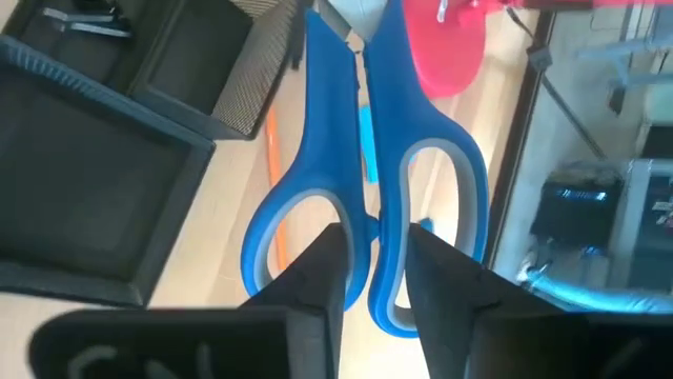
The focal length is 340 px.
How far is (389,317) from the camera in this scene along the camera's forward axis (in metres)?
0.094

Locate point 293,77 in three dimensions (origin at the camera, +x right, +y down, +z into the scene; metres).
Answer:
(-0.035, -0.096, 0.292)

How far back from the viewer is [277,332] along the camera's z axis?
35mm

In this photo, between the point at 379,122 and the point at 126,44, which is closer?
the point at 379,122

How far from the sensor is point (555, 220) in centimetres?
272.0

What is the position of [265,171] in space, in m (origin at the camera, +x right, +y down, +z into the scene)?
(-0.058, -0.015, 0.284)

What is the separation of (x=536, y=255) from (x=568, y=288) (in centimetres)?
35.1

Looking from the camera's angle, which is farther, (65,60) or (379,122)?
(65,60)

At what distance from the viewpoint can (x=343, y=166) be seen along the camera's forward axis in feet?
0.328

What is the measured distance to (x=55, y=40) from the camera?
19.2 cm

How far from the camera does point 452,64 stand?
387mm

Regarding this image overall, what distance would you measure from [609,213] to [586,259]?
393 mm

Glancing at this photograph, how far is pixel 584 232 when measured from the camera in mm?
2560

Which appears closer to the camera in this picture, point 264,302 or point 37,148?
point 264,302

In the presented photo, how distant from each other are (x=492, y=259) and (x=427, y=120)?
0.467 m

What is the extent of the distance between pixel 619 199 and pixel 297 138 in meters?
3.091

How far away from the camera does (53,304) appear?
204 millimetres

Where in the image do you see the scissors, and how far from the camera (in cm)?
[339, 158], 10.0 cm
